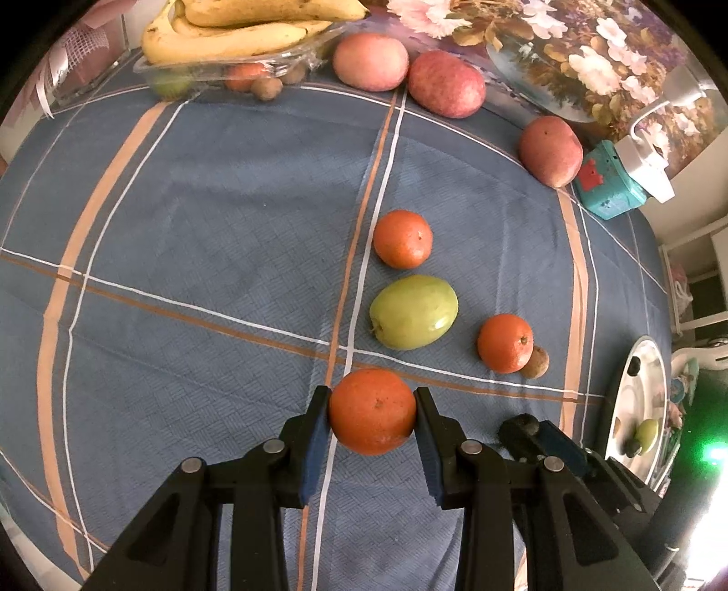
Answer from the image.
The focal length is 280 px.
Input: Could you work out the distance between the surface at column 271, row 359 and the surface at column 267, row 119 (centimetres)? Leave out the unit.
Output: 18.9
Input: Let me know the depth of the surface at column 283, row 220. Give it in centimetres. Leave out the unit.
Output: 16.4
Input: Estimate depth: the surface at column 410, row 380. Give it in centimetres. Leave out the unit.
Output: 16.7
